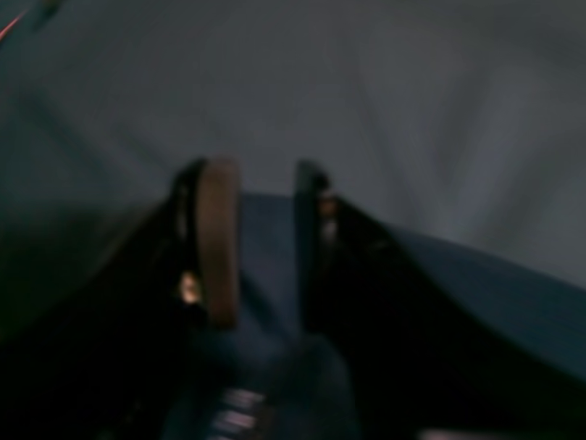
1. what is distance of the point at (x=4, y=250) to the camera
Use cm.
31.9 cm
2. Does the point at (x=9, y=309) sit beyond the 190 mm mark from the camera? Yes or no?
yes
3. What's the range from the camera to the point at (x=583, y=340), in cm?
20.4 cm
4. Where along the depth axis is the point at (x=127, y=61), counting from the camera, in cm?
37.0 cm
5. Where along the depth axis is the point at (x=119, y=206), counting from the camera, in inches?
12.2 in
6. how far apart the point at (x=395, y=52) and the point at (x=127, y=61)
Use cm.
25.0 cm
